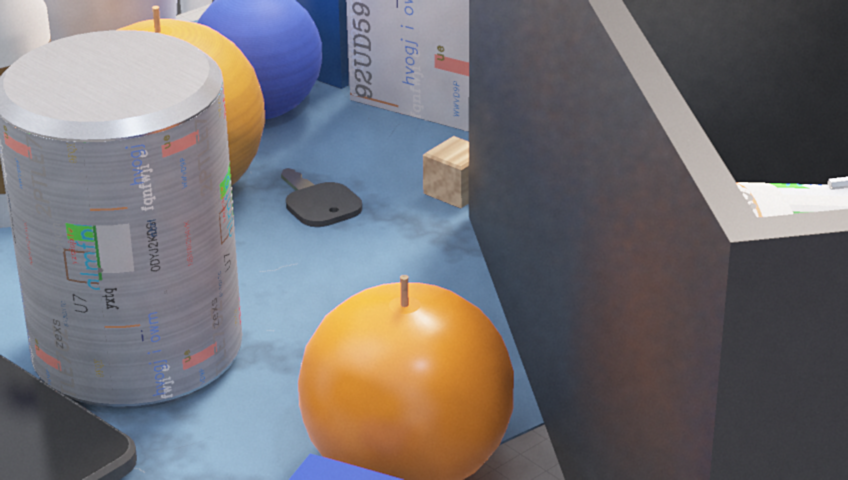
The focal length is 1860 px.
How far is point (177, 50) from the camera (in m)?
0.614
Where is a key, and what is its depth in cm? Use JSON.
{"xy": [320, 201], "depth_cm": 74.1}
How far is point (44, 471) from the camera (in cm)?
58.8
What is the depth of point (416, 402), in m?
0.551
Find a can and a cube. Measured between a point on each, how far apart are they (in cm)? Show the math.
Can: at (122, 216), depth ≈ 58.6 cm
Cube: at (448, 172), depth ≈ 73.4 cm
Gap across the image ≈ 10.7 cm
Depth gap = 73.4 − 58.6 = 14.8 cm
Total distance = √(gap across the image² + depth gap²) = √(10.7² + 14.8²) = 18.3 cm
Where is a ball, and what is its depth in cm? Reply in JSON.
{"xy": [272, 46], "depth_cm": 77.1}
